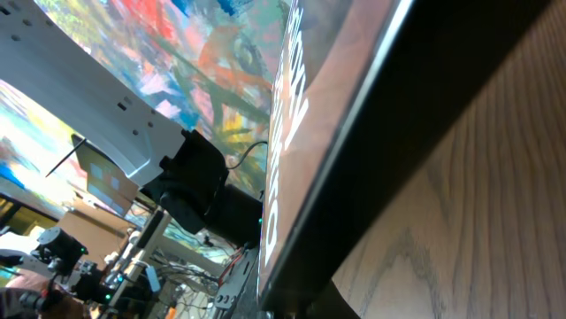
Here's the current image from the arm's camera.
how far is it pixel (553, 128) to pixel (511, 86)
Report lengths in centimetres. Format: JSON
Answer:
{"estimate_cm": 5.3}
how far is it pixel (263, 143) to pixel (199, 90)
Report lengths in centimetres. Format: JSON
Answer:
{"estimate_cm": 34.8}
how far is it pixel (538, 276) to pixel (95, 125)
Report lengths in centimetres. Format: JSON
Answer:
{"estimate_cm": 33.0}
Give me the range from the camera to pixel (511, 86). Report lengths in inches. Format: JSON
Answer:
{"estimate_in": 8.1}
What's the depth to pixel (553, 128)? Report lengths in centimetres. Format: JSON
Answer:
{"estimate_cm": 16.5}
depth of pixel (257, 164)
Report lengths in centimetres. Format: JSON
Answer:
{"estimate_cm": 141.7}
